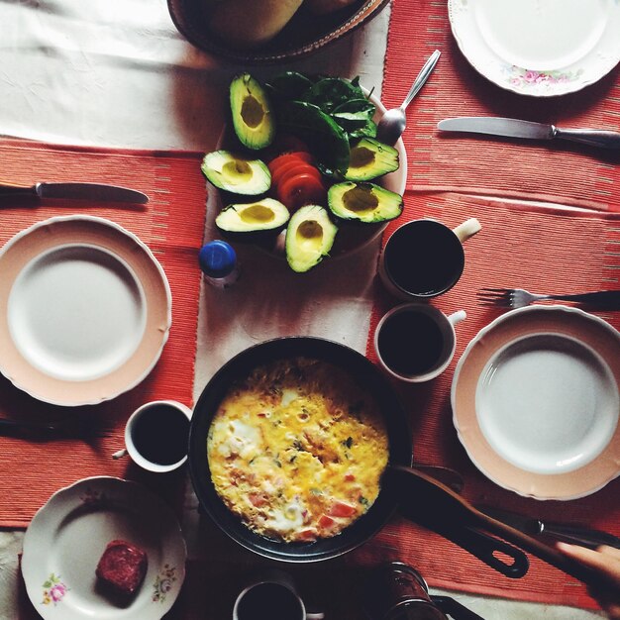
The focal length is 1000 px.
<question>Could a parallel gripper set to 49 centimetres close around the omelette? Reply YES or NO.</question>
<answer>YES</answer>
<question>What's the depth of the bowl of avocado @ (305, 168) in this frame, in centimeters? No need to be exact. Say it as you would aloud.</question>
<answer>one hundred fourteen centimetres</answer>
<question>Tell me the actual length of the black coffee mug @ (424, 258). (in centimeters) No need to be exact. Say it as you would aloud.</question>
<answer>thirteen centimetres</answer>
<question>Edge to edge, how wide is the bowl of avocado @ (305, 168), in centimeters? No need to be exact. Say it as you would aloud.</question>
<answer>twenty-four centimetres</answer>
